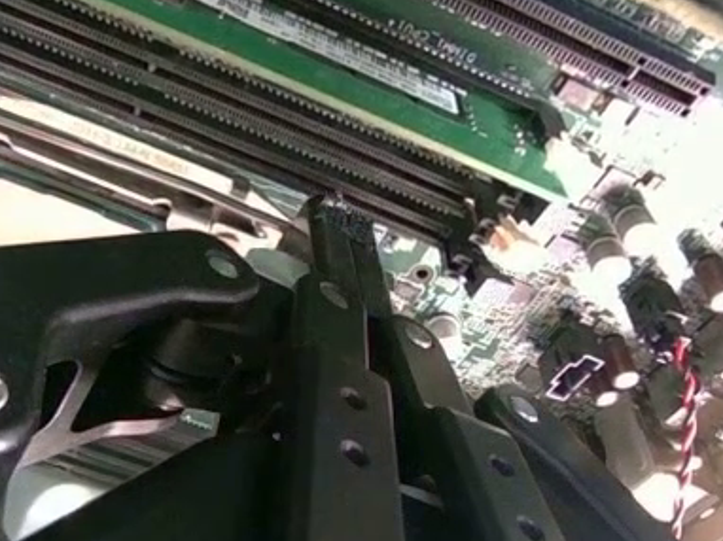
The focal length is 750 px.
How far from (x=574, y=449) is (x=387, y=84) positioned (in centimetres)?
6.6

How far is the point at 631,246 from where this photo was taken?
0.16 m

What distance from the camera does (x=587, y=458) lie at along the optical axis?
121 mm

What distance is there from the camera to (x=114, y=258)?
0.10m

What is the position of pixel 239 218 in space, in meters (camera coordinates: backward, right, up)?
(-0.164, -0.027, 0.012)

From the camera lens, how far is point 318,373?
0.10 m

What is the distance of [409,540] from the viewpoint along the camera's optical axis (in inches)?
3.41

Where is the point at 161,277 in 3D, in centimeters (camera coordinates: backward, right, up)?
(-10.3, -2.8, -0.1)

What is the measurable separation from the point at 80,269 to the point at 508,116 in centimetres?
8.4

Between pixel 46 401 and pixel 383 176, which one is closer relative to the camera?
pixel 46 401

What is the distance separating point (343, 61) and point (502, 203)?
44 millimetres

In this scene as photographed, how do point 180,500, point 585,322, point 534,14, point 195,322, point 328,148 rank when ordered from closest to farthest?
point 180,500
point 195,322
point 534,14
point 328,148
point 585,322

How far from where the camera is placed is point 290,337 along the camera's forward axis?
4.36 inches

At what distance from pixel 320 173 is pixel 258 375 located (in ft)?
0.18

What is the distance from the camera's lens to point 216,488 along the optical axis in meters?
0.08

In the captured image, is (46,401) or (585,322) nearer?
(46,401)

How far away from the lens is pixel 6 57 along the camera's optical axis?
13.9 cm

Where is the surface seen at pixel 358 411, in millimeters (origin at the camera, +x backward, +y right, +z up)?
(-93, 0, -17)

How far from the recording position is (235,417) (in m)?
0.11

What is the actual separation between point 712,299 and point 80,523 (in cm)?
14.4

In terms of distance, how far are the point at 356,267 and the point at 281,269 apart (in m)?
0.01

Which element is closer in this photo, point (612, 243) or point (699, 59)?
point (699, 59)

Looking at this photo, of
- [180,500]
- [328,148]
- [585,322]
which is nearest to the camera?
[180,500]
